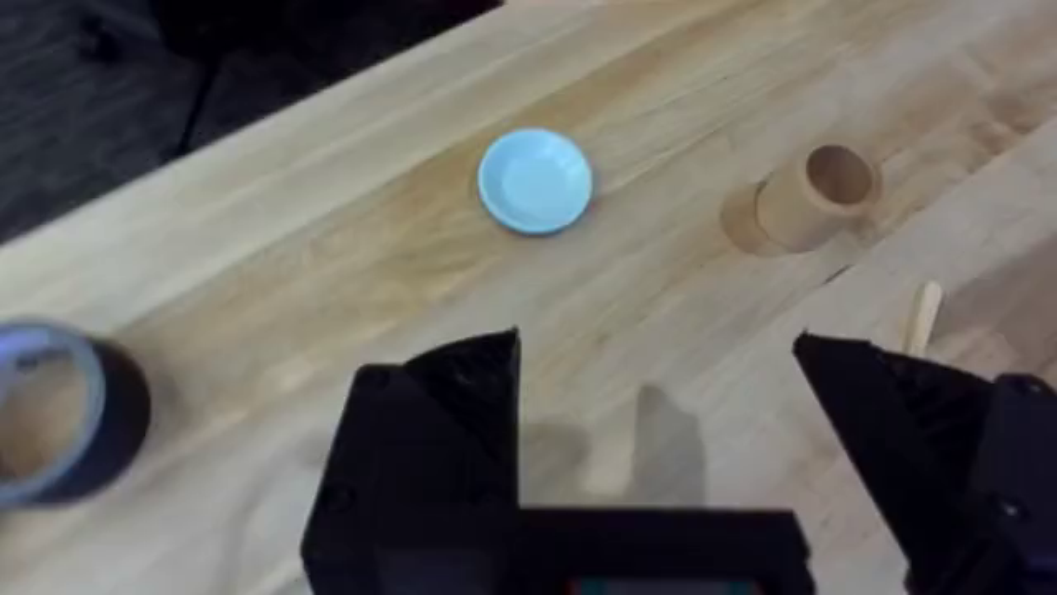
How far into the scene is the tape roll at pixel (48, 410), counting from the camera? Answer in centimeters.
35.7 centimeters.

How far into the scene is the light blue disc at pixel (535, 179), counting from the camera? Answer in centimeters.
42.9 centimeters.

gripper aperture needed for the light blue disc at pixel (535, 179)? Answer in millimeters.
82 millimeters.

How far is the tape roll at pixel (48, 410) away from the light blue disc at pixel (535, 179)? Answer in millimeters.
336 millimeters.

